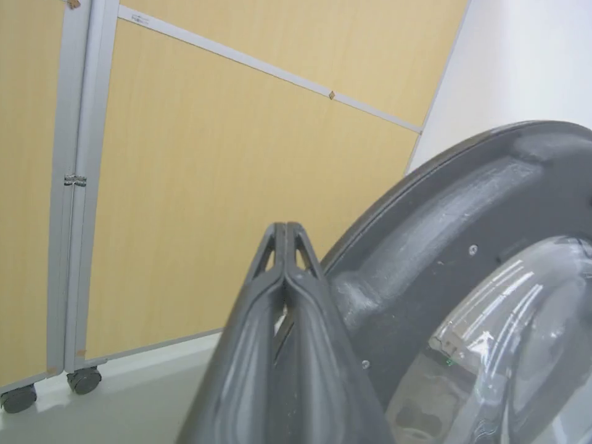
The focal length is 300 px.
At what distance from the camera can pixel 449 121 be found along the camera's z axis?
1.03 metres

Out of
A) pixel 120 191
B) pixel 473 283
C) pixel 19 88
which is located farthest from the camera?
pixel 120 191

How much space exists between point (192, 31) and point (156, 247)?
42.6 cm

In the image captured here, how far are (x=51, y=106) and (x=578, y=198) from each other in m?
0.63

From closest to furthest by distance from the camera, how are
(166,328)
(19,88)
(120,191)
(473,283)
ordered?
(473,283) → (19,88) → (120,191) → (166,328)

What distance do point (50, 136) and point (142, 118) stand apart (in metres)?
0.14

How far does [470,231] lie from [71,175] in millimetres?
568

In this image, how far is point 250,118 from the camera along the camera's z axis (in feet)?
2.15

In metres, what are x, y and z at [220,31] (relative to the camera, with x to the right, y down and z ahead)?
(-0.139, -0.350, 0.538)

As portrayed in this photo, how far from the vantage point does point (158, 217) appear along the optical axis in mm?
615

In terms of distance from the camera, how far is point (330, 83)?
754 millimetres

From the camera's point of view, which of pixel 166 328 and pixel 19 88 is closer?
pixel 19 88

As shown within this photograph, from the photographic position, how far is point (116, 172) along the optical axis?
52.7cm

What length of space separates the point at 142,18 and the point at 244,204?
41.7 cm

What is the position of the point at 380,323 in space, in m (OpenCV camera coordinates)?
(0.048, 0.058, 0.173)

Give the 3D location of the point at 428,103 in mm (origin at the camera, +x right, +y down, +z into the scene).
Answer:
(475, -426, 1074)

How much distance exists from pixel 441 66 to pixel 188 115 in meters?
0.92

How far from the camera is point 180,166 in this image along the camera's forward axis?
0.60m

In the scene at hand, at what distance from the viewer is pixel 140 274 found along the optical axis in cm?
64.0

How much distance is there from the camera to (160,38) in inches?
18.96

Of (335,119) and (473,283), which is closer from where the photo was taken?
(473,283)

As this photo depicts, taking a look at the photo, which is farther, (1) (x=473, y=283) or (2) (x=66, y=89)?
(2) (x=66, y=89)

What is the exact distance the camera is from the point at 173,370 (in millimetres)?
767
